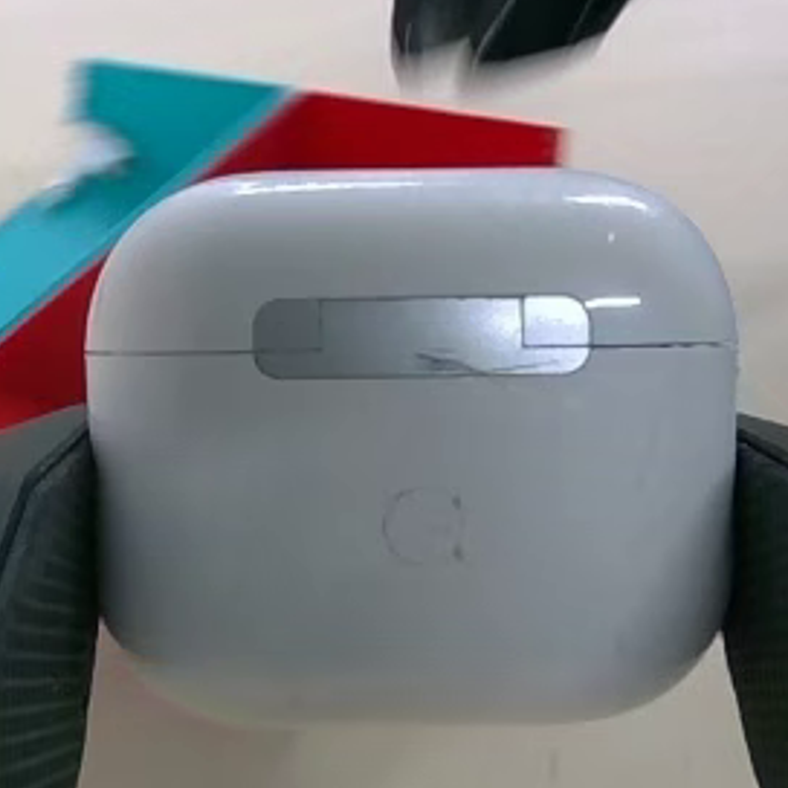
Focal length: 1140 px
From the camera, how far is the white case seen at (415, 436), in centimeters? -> Its depth is about 8.8 cm.
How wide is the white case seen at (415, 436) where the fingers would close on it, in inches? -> The white case seen at (415, 436): about 2.0 in.
